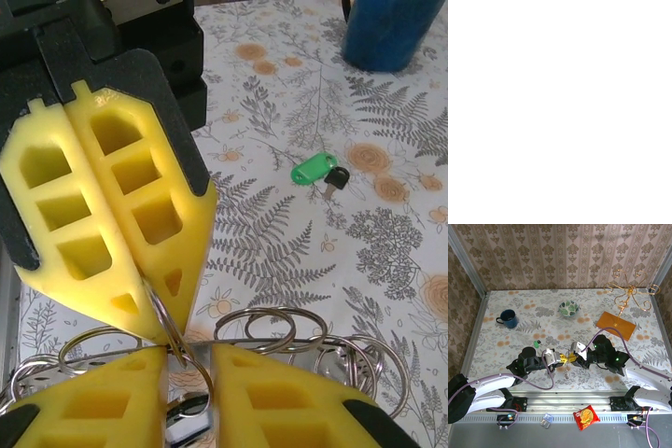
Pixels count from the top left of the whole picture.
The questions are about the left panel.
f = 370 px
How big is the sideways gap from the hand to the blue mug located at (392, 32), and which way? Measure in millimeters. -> right by 224 mm
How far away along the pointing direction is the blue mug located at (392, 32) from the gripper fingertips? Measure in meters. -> 0.365 m
